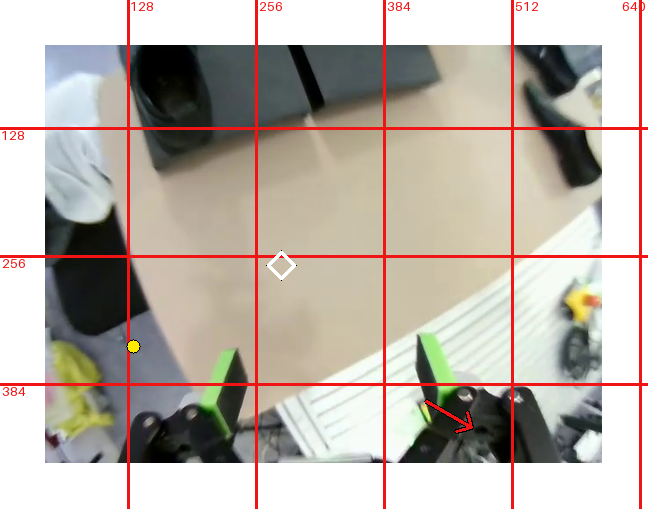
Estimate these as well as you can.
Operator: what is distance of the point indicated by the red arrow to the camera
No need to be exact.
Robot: About 83 millimeters.
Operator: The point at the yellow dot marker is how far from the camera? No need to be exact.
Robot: About 1165 millimeters.
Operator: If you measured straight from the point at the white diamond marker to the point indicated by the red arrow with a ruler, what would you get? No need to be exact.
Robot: About 351 millimeters.
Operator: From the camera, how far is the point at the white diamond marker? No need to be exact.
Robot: About 415 millimeters.
